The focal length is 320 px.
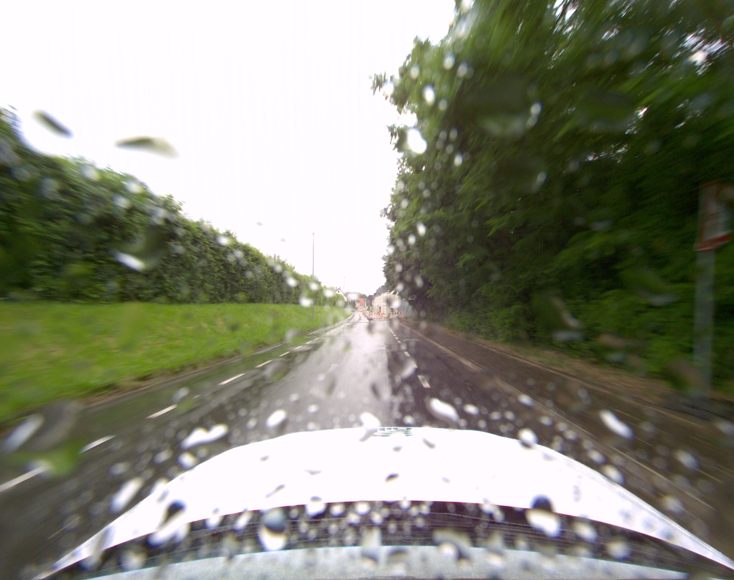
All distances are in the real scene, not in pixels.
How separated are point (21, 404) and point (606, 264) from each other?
10.5 metres

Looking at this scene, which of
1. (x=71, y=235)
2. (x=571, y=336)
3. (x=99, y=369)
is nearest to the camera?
(x=99, y=369)

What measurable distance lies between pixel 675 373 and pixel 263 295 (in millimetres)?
22628

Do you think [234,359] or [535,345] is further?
[234,359]

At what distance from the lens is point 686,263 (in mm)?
4396

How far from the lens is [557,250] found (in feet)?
27.7

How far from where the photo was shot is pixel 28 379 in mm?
4993

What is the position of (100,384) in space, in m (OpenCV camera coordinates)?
(-4.63, 1.63, 5.73)

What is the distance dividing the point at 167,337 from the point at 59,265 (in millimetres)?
4173

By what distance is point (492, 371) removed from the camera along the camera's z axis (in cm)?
685

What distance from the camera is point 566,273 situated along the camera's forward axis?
24.1 feet

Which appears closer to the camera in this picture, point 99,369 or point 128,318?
point 99,369

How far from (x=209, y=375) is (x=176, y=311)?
322 cm

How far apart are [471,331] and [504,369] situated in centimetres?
806

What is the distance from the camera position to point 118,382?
6.04 m

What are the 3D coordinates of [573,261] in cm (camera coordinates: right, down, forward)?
(397, -54, 601)

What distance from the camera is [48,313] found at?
7450 millimetres

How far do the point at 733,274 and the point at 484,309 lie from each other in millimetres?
8249

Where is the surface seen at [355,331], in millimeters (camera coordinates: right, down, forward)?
(-699, 2795, 21272)

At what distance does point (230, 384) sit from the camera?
6560 millimetres

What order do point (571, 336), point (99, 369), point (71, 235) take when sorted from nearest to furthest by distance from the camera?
point (99, 369) → point (571, 336) → point (71, 235)

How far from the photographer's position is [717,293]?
423 centimetres
